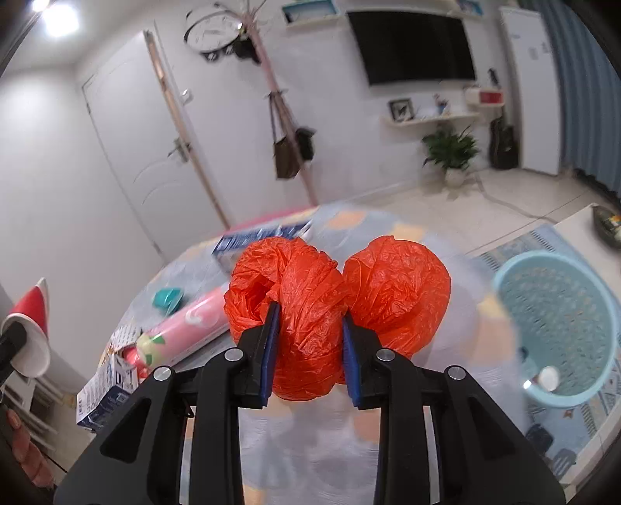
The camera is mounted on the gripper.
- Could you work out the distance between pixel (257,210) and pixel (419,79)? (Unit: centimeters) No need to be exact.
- 163 cm
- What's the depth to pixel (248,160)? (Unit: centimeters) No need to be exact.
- 158 cm
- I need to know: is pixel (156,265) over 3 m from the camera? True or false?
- false
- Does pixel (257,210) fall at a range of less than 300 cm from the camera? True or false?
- true
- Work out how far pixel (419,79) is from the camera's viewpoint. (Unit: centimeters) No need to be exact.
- 128 cm
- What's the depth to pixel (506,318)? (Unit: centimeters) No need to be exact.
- 16 cm
